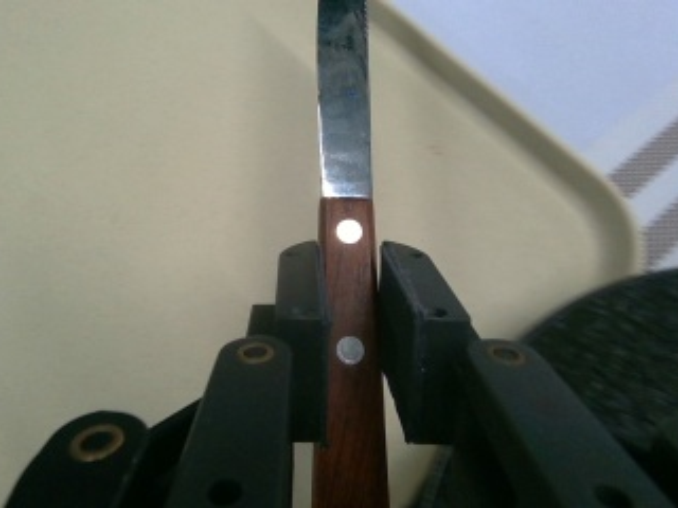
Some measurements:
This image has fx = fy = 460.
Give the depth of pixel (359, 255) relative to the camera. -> 0.095 m
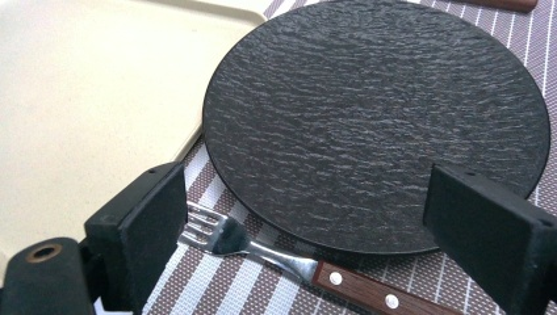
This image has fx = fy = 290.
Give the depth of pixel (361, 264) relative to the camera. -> 0.152 m
